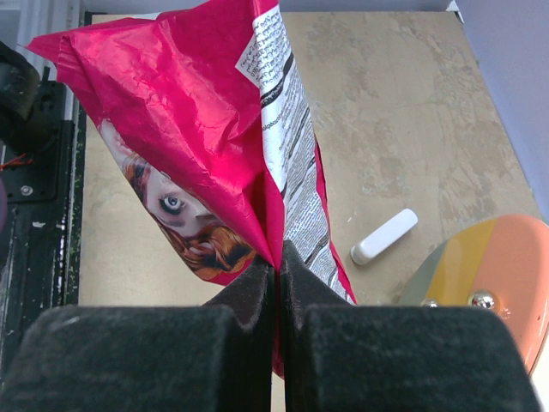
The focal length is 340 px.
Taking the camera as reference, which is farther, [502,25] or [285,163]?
[502,25]

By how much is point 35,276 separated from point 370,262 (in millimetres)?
447

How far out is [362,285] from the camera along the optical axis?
18.62 inches

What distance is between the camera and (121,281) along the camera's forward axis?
43.9 cm

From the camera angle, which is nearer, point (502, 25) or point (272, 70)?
point (272, 70)

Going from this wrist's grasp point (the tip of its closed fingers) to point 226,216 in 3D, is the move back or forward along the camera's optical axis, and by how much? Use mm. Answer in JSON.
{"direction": "back", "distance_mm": 34}

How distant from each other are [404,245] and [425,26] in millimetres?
469

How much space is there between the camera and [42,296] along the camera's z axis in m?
0.419

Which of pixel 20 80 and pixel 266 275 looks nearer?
pixel 266 275

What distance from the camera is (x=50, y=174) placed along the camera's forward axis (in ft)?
1.531

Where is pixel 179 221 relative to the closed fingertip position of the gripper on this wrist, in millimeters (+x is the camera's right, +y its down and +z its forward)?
(-46, -11, 9)

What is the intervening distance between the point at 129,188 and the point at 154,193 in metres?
0.367

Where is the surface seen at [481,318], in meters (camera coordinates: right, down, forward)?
(0.021, 0.011, 0.034)

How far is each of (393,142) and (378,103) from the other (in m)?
0.079

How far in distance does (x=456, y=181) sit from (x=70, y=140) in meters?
0.606

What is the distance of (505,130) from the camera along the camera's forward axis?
601 mm

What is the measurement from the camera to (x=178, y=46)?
0.118 meters

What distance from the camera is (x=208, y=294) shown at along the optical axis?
1.462 feet

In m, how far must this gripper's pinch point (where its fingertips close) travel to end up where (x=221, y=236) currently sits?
0.027

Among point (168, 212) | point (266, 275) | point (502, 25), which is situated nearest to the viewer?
point (266, 275)

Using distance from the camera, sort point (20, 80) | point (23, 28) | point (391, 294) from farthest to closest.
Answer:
point (23, 28) → point (391, 294) → point (20, 80)

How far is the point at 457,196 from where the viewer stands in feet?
1.774

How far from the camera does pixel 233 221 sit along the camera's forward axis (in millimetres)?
114

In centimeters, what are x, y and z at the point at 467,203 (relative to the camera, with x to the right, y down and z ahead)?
(30.0, -1.1, 53.7)

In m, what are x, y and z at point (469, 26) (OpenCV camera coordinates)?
(0.386, -0.376, 0.678)

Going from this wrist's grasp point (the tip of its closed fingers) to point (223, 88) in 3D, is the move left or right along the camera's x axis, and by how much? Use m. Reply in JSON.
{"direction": "left", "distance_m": 0.019}

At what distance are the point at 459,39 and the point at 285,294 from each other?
0.771 meters
